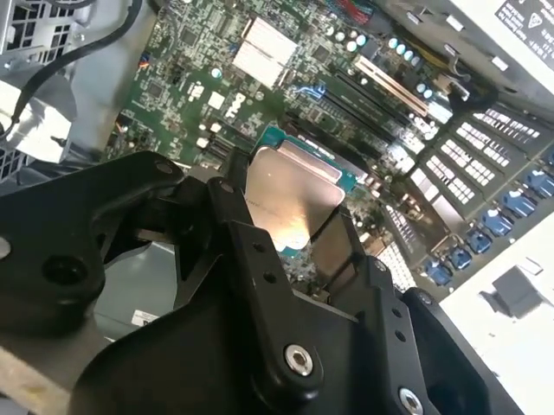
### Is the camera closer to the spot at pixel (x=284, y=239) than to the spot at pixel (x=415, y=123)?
yes

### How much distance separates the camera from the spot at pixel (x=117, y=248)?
9.0 centimeters

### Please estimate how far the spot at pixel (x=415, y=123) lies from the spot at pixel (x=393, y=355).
31.0 centimeters

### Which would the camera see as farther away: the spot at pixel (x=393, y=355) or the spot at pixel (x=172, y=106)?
the spot at pixel (x=172, y=106)

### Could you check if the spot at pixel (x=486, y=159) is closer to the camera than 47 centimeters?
yes

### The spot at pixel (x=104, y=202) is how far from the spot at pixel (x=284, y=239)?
8.8 centimeters

